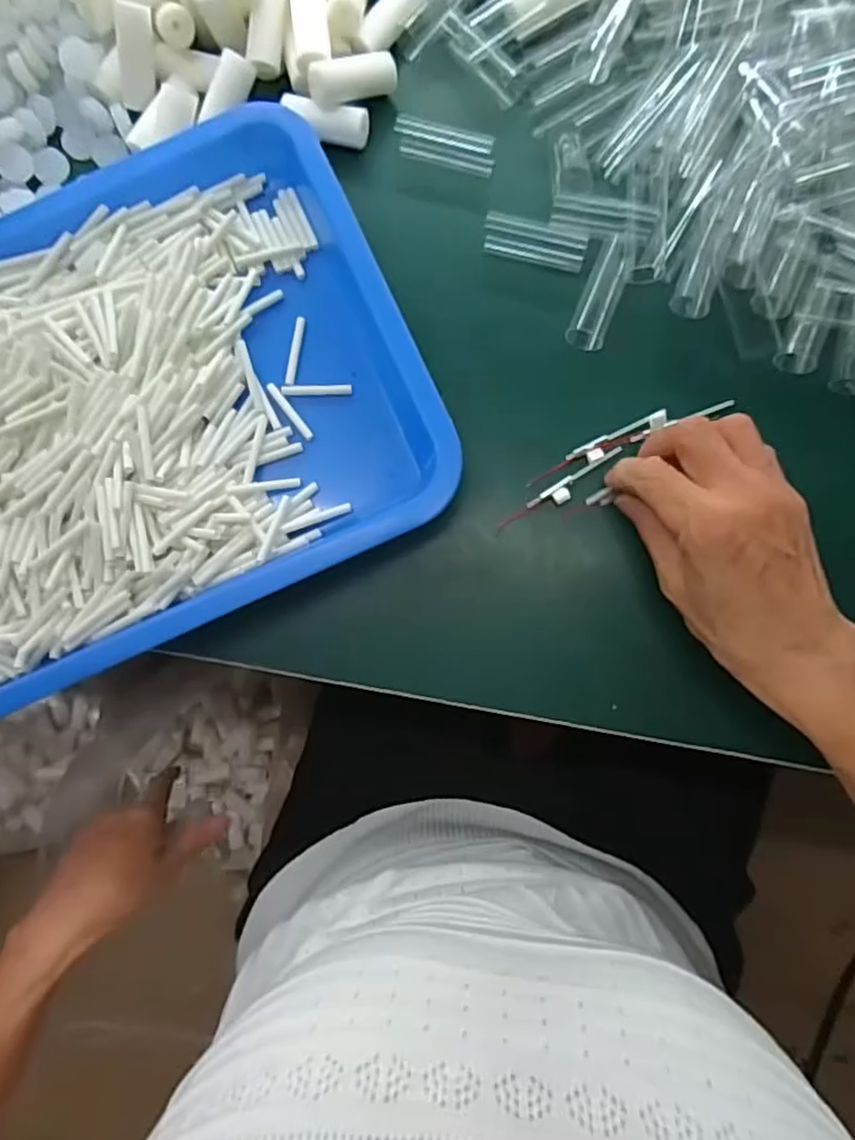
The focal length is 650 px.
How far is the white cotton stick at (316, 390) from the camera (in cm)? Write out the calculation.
Edges: (281, 391), (352, 390)
Physical size ≈ 4.1 cm
Size in the image = √((352 - 281)² + (391 - 390)²) = 71 px
Depth = focal length × physical size / size in the image = 650 × 4.1 / 71 = 37.5 cm
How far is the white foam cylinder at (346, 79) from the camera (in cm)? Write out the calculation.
Edges: (307, 87), (397, 72)
Physical size ≈ 5.2 cm
Size in the image = √((397 - 307)² + (87 - 72)²) = 91 px
Depth = focal length × physical size / size in the image = 650 × 5.2 / 91 = 37.1 cm
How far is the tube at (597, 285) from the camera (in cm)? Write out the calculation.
Edges: (626, 235), (579, 349)
Physical size ≈ 6.9 cm
Size in the image = √((626 - 579)² + (349 - 235)²) = 123 px
Depth = focal length × physical size / size in the image = 650 × 6.9 / 123 = 36.5 cm
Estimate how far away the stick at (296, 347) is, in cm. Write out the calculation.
Edges: (301, 316), (289, 386)
Physical size ≈ 4.1 cm
Size in the image = √((301 - 289)² + (386 - 316)²) = 71 px
Depth = focal length × physical size / size in the image = 650 × 4.1 / 71 = 37.5 cm
